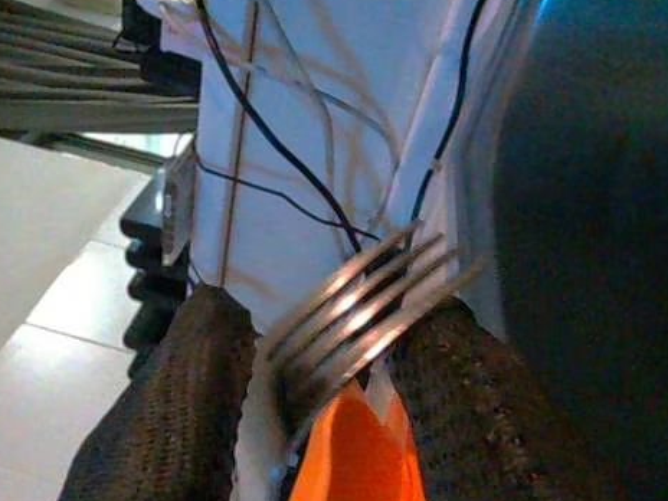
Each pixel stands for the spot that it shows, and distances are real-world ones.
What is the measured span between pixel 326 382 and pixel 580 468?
4.3 centimetres

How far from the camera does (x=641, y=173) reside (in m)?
0.393

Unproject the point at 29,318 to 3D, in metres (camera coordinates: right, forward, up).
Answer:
(-0.564, 1.032, -0.126)

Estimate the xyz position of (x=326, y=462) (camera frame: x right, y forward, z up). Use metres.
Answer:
(-0.004, 0.297, -0.109)

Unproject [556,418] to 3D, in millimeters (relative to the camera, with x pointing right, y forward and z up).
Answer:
(26, 70, -20)

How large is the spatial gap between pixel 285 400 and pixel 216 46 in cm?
42.6

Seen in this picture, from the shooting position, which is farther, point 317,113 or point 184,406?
point 317,113

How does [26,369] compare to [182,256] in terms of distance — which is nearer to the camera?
[182,256]

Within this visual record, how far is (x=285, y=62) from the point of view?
1.629 ft

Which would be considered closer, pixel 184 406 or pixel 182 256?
pixel 184 406

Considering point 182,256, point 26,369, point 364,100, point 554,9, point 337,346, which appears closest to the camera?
point 337,346

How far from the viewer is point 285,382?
0.100m

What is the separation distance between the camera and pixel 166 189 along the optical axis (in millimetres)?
537

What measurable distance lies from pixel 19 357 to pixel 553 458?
3.599ft

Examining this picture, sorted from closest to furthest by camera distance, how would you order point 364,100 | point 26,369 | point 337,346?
point 337,346 < point 364,100 < point 26,369

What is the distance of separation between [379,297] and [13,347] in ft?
3.535

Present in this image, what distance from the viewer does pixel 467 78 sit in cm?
48.2

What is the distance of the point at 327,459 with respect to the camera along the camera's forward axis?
0.296 meters

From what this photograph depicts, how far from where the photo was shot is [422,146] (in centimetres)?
53.9

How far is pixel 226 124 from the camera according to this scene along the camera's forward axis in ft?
1.729

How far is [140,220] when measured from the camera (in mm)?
685

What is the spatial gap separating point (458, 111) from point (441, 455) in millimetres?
453

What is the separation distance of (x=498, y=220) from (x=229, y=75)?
0.252m
